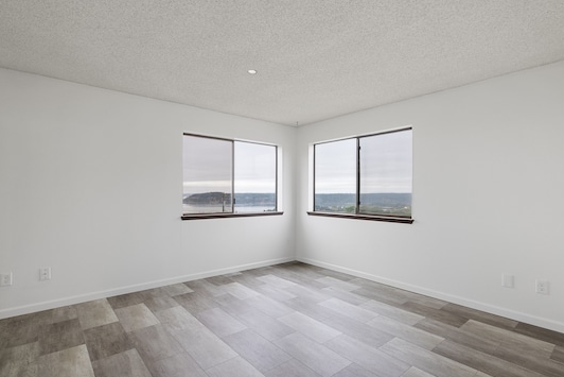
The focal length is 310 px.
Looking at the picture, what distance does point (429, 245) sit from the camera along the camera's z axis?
147 inches

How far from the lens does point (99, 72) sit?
3.17 meters

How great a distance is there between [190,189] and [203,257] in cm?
101

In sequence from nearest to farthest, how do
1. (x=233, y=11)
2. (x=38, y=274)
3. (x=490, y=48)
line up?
1. (x=233, y=11)
2. (x=490, y=48)
3. (x=38, y=274)

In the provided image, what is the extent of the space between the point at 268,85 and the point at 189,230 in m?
2.27

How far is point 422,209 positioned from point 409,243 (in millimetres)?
471

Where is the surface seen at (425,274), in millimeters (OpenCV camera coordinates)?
(1777, 1064, 3761)

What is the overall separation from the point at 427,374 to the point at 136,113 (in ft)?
13.2

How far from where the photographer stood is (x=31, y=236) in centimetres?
317

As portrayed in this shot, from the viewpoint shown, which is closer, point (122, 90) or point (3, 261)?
point (3, 261)

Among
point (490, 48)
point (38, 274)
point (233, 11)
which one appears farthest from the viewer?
point (38, 274)

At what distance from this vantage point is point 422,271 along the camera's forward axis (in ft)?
12.4

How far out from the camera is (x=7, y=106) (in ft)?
10.1

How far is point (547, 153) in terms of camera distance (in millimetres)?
2915

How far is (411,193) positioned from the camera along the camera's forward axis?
399 centimetres

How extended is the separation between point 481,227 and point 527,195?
1.72 feet

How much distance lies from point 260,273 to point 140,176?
7.32 ft

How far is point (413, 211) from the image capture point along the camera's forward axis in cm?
391

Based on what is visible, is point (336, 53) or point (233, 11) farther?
point (336, 53)

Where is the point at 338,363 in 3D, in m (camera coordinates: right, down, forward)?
(0.42, 1.31, 2.26)

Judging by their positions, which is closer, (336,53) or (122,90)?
(336,53)

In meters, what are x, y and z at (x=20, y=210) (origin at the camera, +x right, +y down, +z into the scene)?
(-2.69, 0.23, 3.13)

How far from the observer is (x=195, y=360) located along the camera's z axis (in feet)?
7.48
